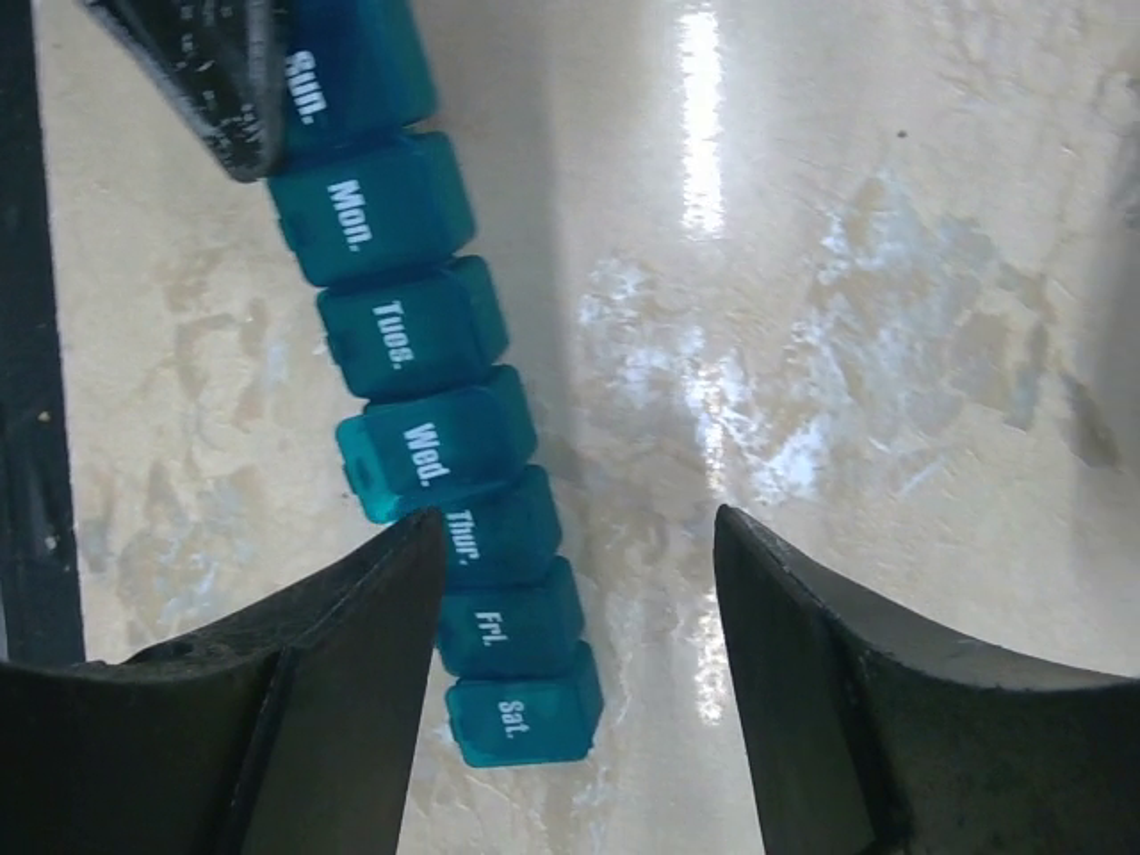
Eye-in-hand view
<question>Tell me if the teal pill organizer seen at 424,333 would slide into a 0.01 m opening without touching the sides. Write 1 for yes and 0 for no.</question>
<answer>0</answer>
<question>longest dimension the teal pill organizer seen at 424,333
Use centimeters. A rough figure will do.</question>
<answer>4 cm</answer>
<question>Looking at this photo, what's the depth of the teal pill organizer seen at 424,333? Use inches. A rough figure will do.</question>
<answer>7 in</answer>
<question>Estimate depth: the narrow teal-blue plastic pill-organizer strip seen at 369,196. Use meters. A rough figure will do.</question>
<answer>0.15 m</answer>
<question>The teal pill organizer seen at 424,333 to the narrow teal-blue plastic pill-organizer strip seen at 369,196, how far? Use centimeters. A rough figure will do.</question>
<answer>3 cm</answer>
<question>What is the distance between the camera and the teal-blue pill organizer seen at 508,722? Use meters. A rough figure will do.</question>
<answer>0.20 m</answer>
